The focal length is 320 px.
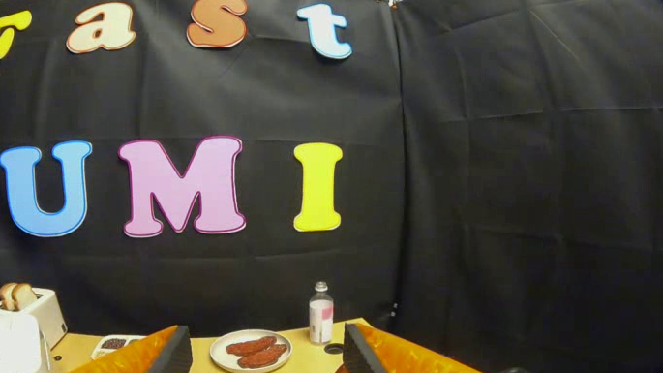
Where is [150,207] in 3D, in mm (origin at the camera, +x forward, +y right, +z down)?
(752, -497, 67)

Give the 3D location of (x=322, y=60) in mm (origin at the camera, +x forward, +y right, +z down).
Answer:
(1043, -13, -515)

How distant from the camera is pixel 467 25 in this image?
3.237ft

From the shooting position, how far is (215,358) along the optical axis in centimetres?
59.2

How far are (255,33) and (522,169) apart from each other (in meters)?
1.002

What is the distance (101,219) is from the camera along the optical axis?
0.681 meters

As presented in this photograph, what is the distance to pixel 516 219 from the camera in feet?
2.732

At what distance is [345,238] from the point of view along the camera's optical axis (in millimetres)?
1028

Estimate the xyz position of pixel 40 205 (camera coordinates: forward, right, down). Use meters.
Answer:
(0.579, -0.804, 0.060)

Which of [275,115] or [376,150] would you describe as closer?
[275,115]

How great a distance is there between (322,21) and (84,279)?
1324mm

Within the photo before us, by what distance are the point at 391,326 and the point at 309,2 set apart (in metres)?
1.497

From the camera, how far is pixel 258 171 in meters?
0.903

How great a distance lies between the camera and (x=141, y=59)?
0.732 m

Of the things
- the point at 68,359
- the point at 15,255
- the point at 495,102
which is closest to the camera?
the point at 68,359

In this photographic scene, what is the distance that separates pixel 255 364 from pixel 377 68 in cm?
120.8

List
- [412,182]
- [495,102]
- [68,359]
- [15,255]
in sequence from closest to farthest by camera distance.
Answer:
[68,359] → [15,255] → [495,102] → [412,182]

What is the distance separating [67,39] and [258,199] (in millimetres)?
884

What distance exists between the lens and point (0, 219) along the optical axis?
1.660 feet

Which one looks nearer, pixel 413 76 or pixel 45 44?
pixel 45 44

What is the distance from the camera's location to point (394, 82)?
1.196 meters

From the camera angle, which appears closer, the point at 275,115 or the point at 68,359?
the point at 68,359

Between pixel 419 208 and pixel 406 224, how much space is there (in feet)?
0.298
